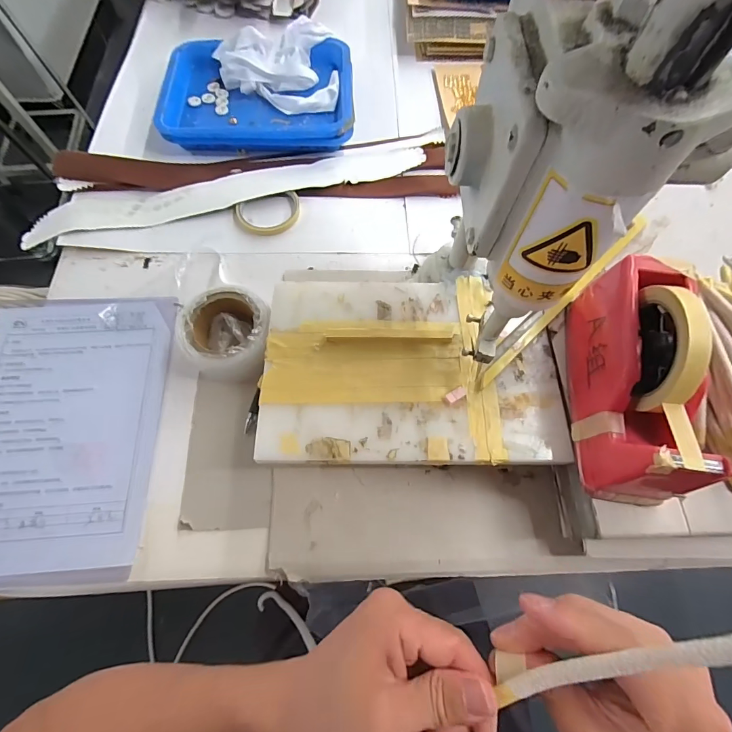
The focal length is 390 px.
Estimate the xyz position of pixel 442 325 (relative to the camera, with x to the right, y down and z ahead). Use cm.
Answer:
(8.2, -4.3, 41.8)

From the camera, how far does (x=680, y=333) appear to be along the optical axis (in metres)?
0.29

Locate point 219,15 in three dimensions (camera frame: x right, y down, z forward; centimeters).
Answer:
(-26.1, -62.3, 69.5)

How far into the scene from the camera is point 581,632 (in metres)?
0.19

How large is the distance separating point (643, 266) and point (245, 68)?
604mm

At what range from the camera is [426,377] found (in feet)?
1.30

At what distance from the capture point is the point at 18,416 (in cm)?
42.5

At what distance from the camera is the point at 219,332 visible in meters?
0.46

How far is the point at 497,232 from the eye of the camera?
0.23m

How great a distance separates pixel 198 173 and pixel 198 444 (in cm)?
40.2

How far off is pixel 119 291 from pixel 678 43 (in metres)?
0.56

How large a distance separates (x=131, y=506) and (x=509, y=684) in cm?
36.5

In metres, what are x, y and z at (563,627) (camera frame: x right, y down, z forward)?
(0.099, 0.131, 0.195)

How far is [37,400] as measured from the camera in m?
0.43

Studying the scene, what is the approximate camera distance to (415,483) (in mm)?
414

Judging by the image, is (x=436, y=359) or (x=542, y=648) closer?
(x=542, y=648)

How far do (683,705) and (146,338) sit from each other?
1.752ft

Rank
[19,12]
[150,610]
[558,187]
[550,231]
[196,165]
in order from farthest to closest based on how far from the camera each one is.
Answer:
[19,12] → [150,610] → [196,165] → [550,231] → [558,187]

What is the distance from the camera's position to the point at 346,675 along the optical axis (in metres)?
0.21

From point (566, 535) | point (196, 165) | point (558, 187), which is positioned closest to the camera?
point (558, 187)

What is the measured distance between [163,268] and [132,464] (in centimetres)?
25.4

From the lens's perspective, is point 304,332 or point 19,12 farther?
point 19,12

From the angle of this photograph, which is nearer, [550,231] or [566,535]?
[550,231]
